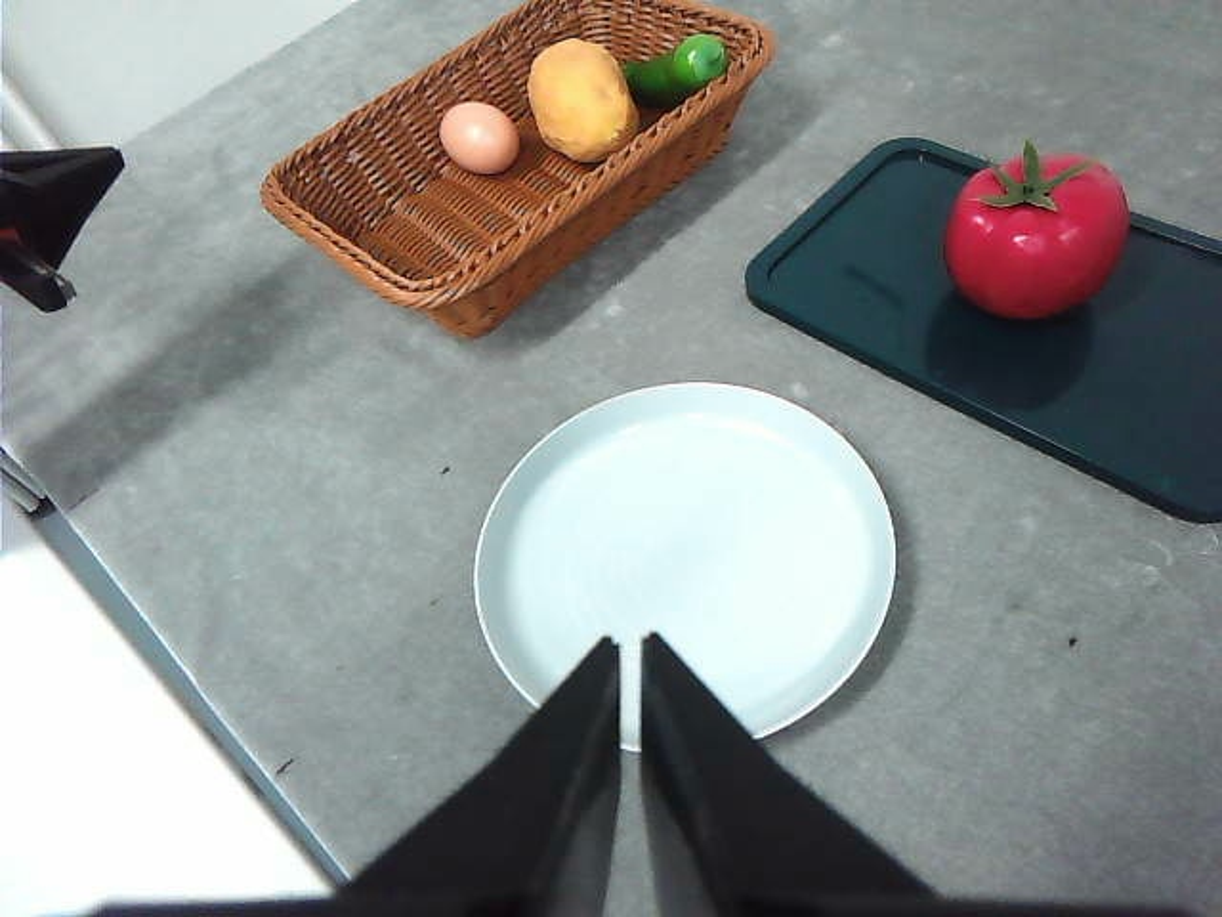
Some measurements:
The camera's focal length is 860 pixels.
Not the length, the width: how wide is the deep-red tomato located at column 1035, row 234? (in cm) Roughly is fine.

Roughly 8cm.

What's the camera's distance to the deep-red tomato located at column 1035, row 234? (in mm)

Its depth is about 390mm.

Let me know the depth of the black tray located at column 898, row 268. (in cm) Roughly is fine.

48cm from the camera.

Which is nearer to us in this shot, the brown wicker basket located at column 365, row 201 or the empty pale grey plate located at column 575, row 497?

That would be the empty pale grey plate.

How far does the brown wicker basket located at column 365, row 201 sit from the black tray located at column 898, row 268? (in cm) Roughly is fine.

Roughly 34cm.

